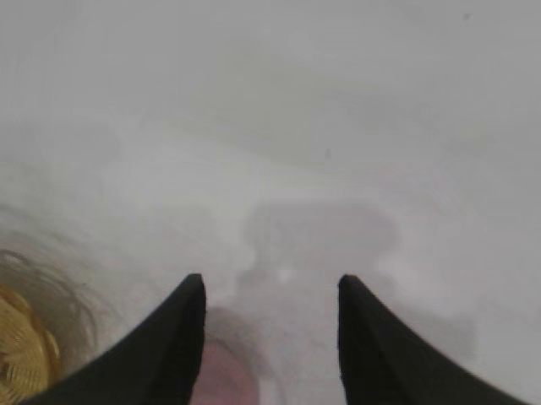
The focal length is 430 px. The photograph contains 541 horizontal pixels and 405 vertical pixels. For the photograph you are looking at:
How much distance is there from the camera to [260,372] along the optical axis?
0.26 m

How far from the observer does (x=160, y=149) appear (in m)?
0.29

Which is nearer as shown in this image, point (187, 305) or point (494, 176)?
point (187, 305)

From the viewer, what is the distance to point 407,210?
10.60 inches

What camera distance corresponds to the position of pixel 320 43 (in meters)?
0.30

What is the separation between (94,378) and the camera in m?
0.07

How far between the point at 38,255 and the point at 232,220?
13.2 centimetres

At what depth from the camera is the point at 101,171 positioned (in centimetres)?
29.7

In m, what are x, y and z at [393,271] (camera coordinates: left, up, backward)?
(-0.073, -0.048, -0.264)

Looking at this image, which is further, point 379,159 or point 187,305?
point 379,159

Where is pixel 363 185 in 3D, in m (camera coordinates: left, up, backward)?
(-0.057, 0.005, -0.275)

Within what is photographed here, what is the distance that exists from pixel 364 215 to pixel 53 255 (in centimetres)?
20.6

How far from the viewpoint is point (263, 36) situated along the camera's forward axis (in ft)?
0.99

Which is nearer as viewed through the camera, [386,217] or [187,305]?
[187,305]

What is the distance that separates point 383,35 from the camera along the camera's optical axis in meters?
0.29

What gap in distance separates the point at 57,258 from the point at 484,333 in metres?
0.27

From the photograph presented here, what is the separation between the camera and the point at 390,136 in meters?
0.28

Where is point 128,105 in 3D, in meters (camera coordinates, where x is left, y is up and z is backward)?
(0.101, 0.062, -0.304)

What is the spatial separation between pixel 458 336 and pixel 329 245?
0.09 metres

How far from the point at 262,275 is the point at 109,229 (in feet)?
0.35
